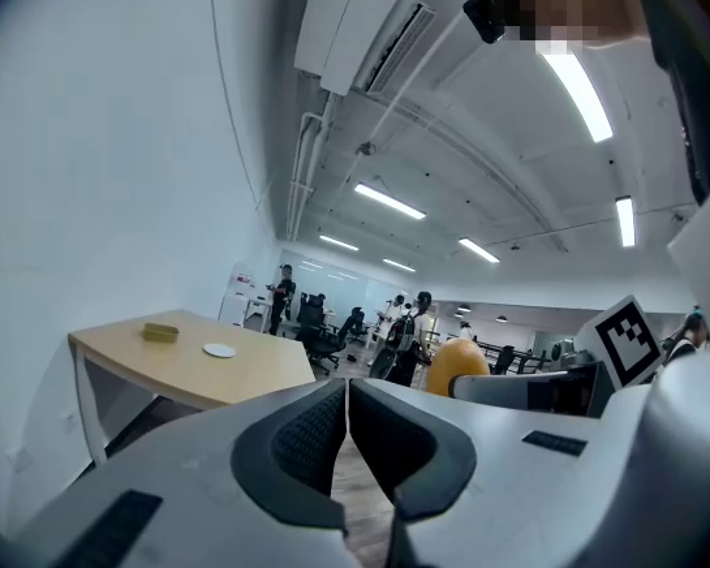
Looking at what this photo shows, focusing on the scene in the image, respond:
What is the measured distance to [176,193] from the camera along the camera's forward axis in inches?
29.53

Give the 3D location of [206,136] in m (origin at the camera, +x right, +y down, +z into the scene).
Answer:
(-0.827, -0.846, 0.778)

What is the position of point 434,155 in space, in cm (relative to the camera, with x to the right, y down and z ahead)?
(116.7, -184.4, 245.8)

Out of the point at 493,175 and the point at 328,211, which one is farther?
the point at 328,211

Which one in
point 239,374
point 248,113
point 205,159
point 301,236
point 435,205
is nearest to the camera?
point 239,374

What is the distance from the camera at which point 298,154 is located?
2015 mm

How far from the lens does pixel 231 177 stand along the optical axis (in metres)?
1.331

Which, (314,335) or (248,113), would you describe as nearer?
(248,113)

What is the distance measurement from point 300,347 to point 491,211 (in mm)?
3905

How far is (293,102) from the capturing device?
1714 millimetres

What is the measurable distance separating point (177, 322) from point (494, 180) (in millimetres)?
3653

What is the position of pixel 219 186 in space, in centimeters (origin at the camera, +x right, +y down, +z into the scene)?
(-101.7, -74.2, 120.6)

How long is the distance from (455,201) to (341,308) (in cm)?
343.2

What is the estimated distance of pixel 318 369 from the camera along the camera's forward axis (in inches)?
107.00

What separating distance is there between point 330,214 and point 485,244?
13.142ft

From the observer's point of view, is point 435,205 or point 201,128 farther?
point 435,205

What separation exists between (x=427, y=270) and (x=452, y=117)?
4.038m

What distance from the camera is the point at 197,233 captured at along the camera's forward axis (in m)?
1.129

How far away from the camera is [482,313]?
4.925 meters

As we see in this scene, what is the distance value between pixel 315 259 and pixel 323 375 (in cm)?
298.0

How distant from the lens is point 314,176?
3.751m

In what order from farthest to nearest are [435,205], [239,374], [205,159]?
[435,205] → [205,159] → [239,374]

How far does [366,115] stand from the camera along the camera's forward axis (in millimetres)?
2043
